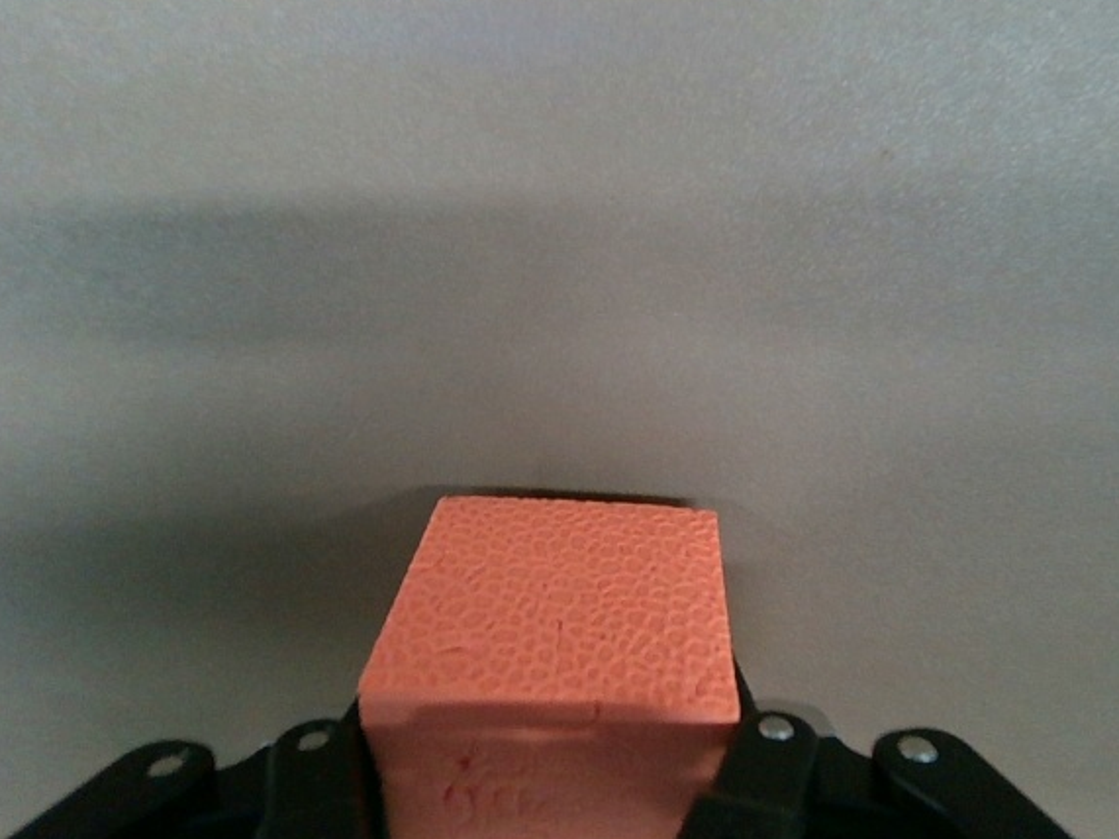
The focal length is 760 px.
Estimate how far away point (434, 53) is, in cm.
15.2
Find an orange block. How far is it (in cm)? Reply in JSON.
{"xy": [551, 702], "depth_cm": 11.1}
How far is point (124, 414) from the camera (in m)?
0.177
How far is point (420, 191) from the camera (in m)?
0.159
